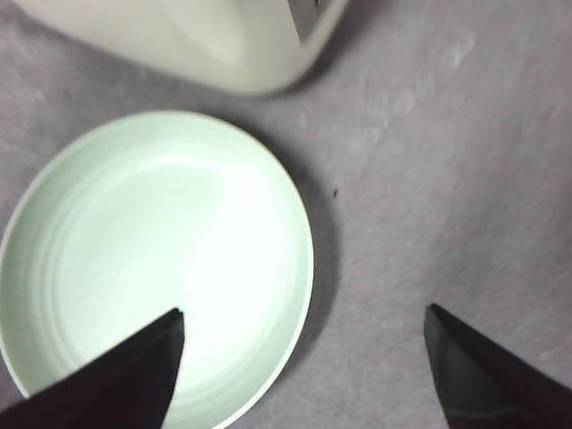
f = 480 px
Estimate depth: the spot at (258, 218).
Answer:
30.4 centimetres
Report the depth value at the spot at (535, 328).
Answer:
25.9 centimetres
Tell me if the spot at (554, 289) is beyond 60 centimetres from the camera. Return a boolean.
Answer:
false
